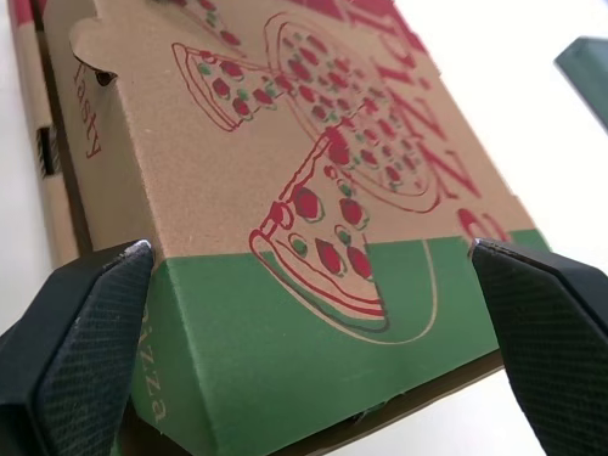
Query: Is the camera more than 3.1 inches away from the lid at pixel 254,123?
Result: Yes
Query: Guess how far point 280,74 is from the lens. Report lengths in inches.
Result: 6.7 inches
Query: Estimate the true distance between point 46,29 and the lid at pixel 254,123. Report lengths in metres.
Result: 0.084 metres
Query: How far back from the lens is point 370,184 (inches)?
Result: 6.8 inches
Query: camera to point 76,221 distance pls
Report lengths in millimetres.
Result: 141 millimetres
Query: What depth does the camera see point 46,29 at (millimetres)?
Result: 158 millimetres
